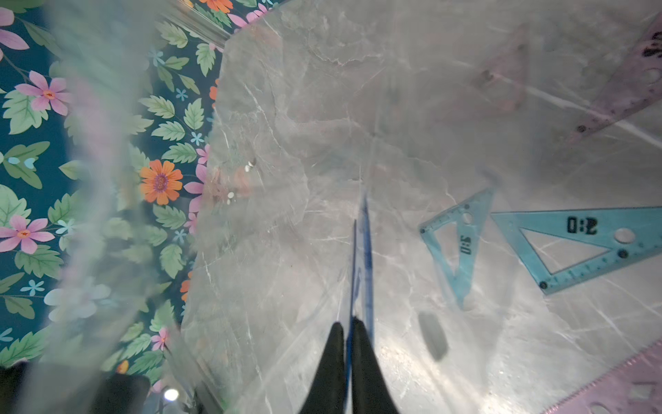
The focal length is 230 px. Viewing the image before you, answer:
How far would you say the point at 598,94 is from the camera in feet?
0.560

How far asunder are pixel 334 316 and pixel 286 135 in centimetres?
27.8

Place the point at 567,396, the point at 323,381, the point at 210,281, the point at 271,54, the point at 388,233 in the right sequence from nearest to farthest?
the point at 323,381, the point at 567,396, the point at 388,233, the point at 271,54, the point at 210,281

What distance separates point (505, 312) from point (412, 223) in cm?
10.3

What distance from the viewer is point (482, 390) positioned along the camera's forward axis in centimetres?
19.4

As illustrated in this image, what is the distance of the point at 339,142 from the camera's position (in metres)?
0.322

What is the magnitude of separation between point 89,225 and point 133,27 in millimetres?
417

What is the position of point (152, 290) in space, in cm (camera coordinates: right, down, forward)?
(-49.0, 21.6, 59.9)

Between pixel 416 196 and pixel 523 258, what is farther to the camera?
pixel 416 196

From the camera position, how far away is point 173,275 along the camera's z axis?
2.074ft

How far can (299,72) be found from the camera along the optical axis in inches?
15.64

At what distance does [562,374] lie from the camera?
6.56 inches

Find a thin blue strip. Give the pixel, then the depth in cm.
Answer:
(366, 244), 27.7 cm

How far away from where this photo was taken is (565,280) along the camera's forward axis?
17.1cm

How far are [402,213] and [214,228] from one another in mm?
451

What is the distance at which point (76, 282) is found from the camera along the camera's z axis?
0.497 meters

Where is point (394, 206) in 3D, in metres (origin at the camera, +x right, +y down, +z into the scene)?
(0.060, 0.005, 0.262)

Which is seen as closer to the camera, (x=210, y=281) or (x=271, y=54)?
(x=271, y=54)
